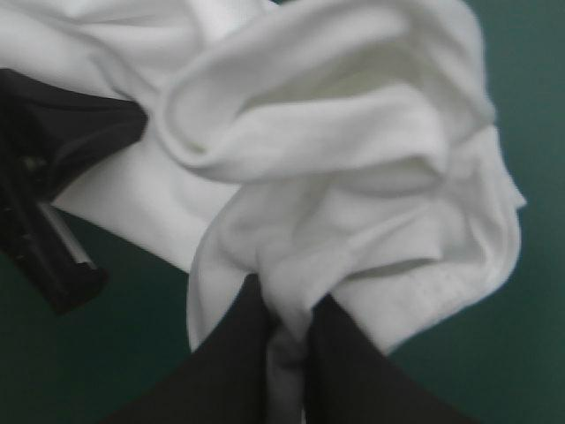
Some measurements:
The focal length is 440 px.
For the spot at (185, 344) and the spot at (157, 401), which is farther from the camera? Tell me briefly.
the spot at (185, 344)
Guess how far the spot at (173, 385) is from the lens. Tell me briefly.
69 millimetres, roughly.
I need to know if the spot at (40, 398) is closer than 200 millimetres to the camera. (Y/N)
N.
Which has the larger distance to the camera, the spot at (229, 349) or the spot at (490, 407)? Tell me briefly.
the spot at (490, 407)
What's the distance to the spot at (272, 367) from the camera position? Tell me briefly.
It's roughly 102 millimetres from the lens.
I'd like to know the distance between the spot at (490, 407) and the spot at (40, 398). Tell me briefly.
Roughly 284 millimetres in a straight line.
